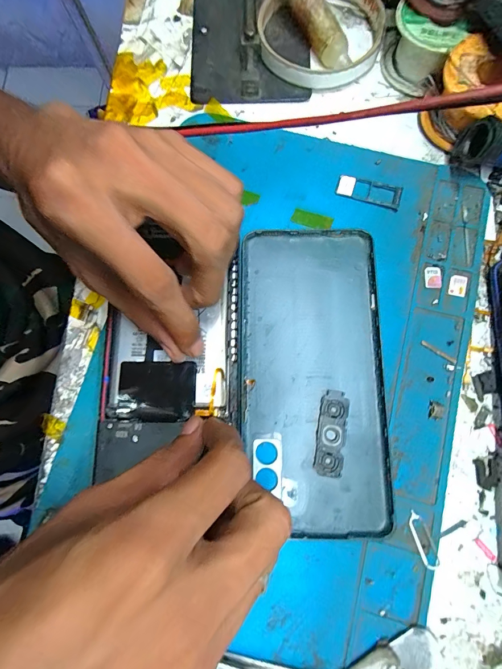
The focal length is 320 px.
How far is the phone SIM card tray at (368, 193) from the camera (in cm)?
19.7
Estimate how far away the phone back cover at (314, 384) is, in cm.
17.6
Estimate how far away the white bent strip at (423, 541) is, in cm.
16.0
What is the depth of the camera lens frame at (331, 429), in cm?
16.9
